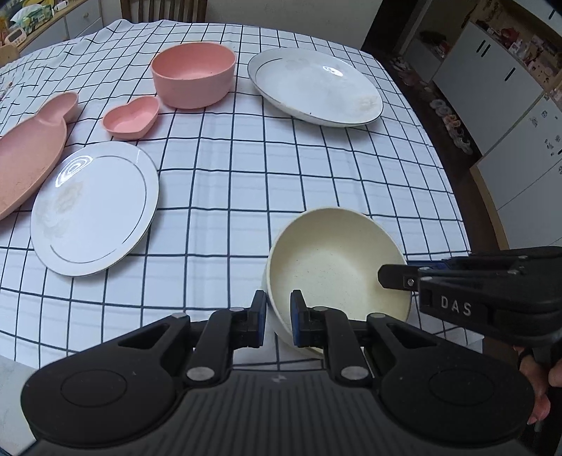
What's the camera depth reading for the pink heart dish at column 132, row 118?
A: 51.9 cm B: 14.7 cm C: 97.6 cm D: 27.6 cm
D
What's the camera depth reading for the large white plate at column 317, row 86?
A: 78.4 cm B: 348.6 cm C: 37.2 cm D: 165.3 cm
C
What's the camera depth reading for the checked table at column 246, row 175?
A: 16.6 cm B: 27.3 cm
B
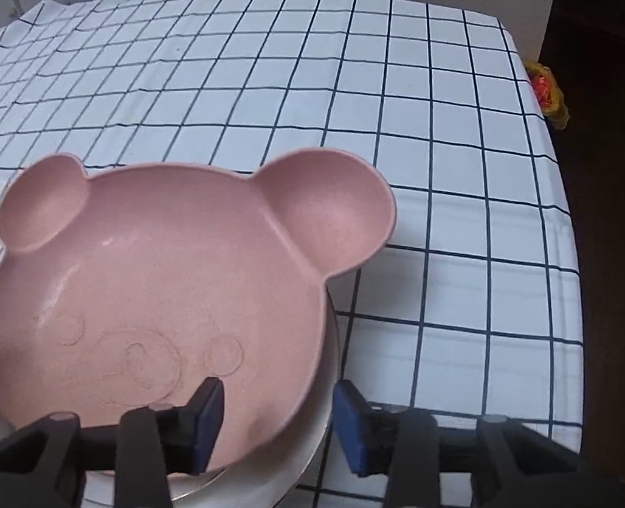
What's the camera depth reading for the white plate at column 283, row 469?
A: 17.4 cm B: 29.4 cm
A
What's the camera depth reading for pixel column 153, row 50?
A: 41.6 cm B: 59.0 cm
A
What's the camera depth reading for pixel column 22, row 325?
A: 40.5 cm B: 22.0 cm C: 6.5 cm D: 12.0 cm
B
